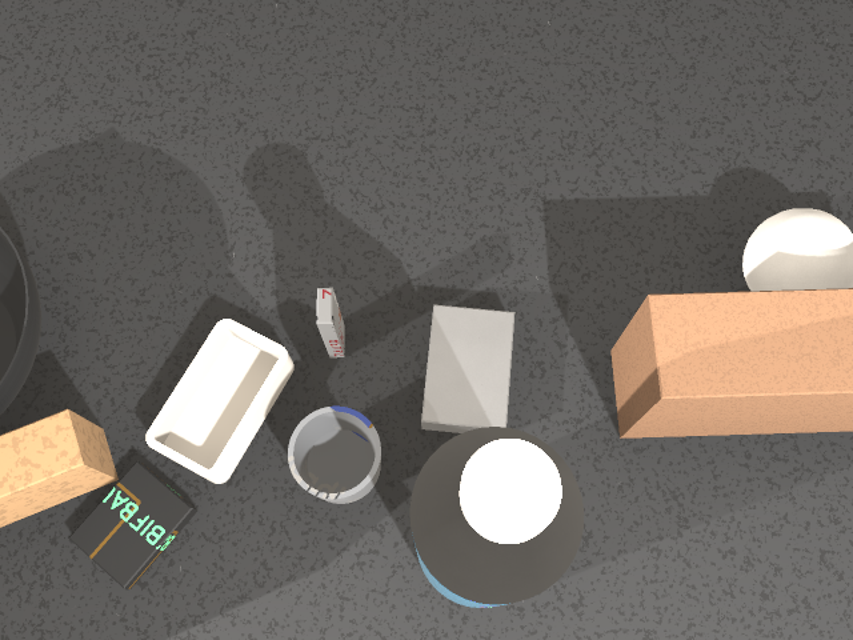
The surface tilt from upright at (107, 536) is 90 degrees.
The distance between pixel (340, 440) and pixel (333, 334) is 6.1 centimetres.
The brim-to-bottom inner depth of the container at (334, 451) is 3.4 centimetres.
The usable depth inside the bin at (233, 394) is 1.8 centimetres.
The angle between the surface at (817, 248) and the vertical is 80 degrees.
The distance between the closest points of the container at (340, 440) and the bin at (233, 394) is 2.8 centimetres.
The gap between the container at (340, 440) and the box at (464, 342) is 2.5 centimetres.
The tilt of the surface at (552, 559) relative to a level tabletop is 65 degrees.
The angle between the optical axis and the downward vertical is 19 degrees.
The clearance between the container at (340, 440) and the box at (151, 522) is 5.7 centimetres.
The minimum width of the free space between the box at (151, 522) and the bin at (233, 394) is 1.0 centimetres.
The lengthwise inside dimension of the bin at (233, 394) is 7.0 centimetres.
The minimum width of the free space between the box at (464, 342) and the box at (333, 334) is 4.7 centimetres.
